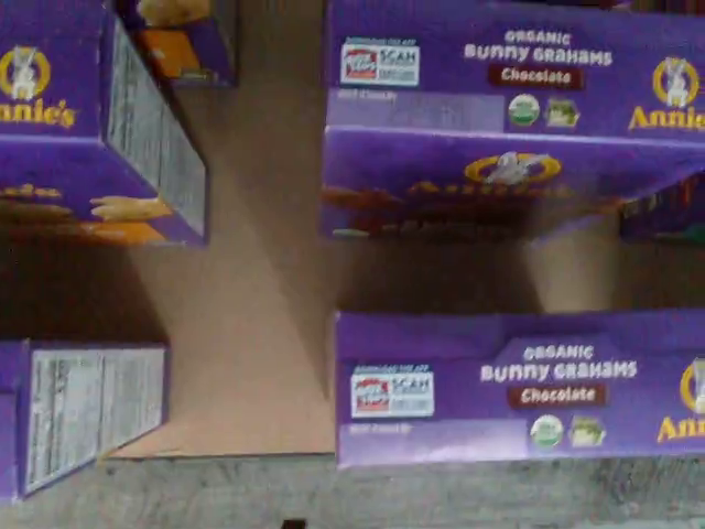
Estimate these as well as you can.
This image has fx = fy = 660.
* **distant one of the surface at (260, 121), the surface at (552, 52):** The surface at (260, 121).
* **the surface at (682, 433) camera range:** 20 cm.
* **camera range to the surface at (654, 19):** 22 cm.
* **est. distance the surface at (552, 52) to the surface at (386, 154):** 6 cm.
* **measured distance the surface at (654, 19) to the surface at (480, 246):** 20 cm.
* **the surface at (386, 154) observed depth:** 23 cm.
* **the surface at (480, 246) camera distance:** 41 cm.
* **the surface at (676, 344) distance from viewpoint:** 21 cm.
